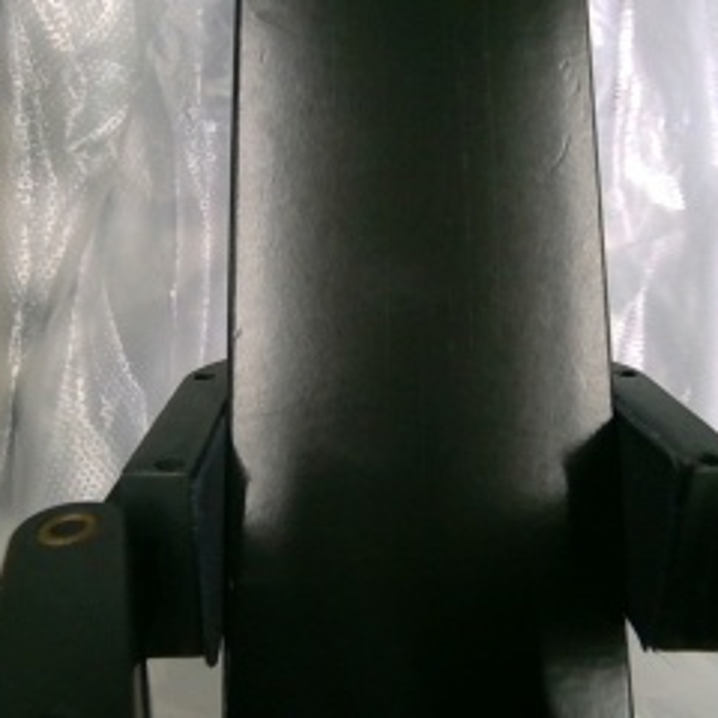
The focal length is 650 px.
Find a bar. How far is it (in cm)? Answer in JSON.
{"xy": [411, 225], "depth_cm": 8.5}
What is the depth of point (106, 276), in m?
0.149
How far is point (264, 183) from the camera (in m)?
0.086
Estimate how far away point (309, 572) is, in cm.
7.9
